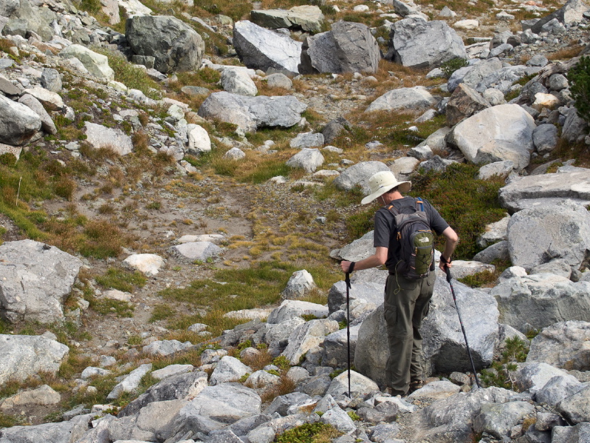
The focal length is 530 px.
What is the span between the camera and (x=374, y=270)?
44.7 ft

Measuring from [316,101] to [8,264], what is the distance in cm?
2358

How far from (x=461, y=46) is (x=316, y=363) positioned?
34.7m

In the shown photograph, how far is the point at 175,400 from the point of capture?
7.23 meters

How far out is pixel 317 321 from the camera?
934cm

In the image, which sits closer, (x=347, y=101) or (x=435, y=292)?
(x=435, y=292)

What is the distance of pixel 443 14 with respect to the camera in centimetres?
4736

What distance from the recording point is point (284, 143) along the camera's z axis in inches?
1011

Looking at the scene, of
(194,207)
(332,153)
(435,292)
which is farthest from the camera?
(332,153)

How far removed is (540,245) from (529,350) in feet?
17.2

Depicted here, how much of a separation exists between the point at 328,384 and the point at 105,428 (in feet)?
10.1

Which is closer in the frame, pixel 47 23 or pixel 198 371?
pixel 198 371

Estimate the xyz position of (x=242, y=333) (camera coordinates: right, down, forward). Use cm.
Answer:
(-104, 223, 1046)

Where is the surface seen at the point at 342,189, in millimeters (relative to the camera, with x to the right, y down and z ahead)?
(1810, -1200, 20007)

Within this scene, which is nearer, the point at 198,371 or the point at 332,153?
the point at 198,371

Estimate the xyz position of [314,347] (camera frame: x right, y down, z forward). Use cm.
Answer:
(33, 210, 879)

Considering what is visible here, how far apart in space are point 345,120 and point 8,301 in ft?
65.3

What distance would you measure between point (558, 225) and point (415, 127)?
1396cm

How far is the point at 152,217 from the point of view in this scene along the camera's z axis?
17.6m

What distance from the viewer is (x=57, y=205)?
1620 cm

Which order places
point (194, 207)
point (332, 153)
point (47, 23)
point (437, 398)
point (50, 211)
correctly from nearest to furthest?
point (437, 398)
point (50, 211)
point (194, 207)
point (332, 153)
point (47, 23)

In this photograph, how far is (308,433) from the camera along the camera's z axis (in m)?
5.36

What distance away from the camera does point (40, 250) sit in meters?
12.1
